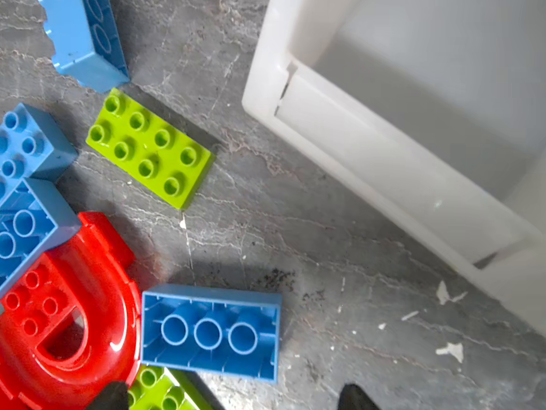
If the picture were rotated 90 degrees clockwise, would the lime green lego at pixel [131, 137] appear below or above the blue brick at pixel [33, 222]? below
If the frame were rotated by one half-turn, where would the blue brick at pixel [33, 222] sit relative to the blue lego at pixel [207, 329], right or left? right
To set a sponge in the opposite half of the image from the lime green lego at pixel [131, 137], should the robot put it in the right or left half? right
